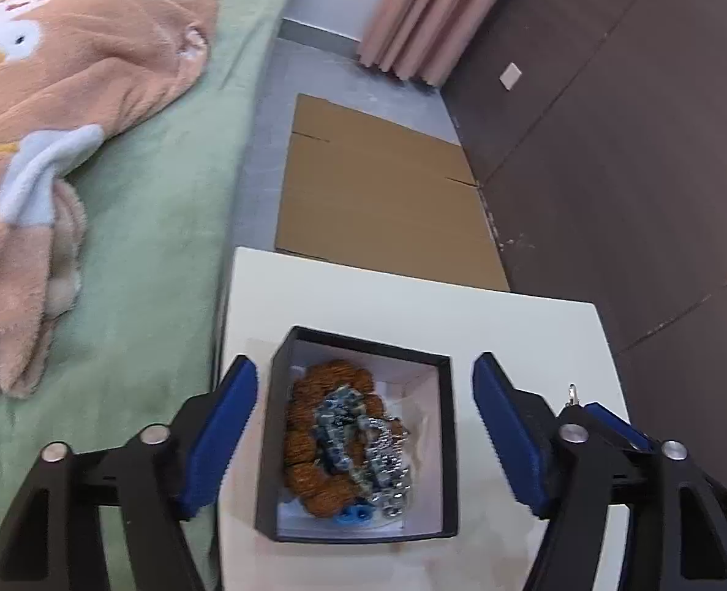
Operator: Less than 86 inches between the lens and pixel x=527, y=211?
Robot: Yes.
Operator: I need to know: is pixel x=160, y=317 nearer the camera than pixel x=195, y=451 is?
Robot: No.
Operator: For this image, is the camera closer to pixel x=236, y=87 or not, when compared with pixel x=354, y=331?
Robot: No.
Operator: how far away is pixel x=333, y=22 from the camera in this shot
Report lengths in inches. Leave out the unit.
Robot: 52.3
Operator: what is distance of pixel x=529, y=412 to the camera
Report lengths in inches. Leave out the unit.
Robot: 3.3
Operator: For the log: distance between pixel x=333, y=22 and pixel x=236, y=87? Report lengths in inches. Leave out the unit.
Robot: 51.9
